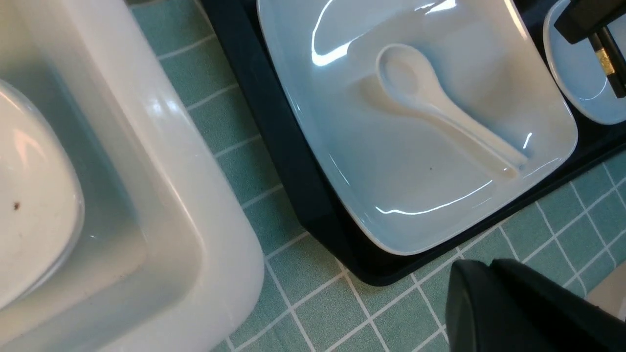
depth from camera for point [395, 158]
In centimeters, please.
35.4 cm
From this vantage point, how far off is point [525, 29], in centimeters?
41.1 cm
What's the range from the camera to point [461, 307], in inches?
4.1 in
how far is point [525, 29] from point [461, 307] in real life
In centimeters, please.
38.5 cm
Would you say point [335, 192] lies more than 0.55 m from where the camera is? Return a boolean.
False
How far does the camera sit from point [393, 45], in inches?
14.0 in
